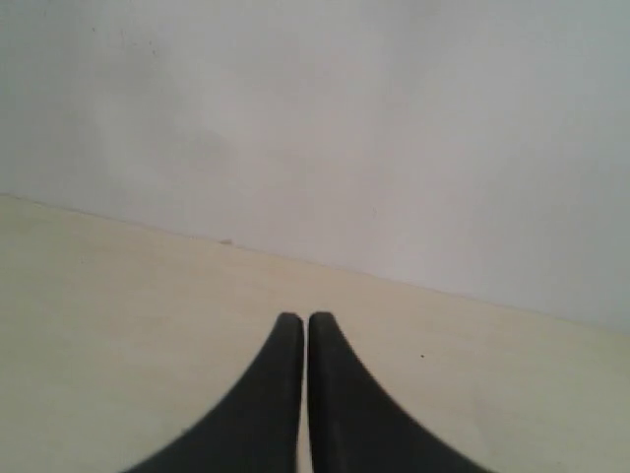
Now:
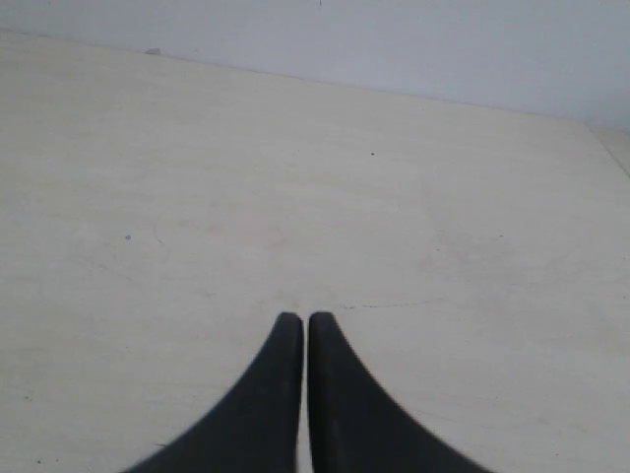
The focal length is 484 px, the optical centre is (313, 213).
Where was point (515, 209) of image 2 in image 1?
[574, 434]
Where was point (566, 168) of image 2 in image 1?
[625, 388]
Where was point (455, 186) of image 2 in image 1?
[509, 402]
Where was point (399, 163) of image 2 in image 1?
[451, 370]
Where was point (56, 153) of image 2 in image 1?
[136, 339]
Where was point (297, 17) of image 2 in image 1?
[357, 223]
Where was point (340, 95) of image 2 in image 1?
[392, 293]
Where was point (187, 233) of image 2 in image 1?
hidden
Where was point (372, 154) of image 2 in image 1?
[424, 358]
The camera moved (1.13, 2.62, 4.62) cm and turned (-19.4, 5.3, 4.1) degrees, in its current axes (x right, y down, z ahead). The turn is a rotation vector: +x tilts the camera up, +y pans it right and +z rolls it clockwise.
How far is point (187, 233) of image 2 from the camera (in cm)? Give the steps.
Match in image 1: hidden, so can't triangulate
Depth ≈ 37.1 cm
